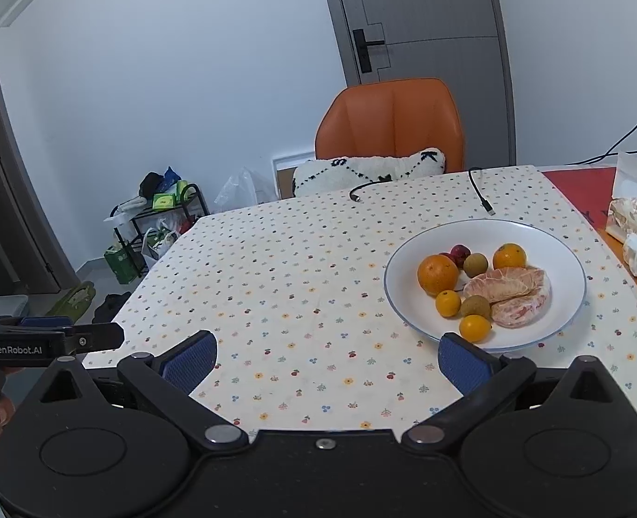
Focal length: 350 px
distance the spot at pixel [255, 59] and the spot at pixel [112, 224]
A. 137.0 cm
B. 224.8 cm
A

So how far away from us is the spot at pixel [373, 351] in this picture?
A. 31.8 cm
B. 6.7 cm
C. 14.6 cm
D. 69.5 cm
A

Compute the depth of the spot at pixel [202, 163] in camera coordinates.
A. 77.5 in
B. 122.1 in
A

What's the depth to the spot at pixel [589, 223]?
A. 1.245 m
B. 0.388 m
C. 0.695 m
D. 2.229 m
B

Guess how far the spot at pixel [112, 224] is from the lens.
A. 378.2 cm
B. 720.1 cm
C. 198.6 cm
C

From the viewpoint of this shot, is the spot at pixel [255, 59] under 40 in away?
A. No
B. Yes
A

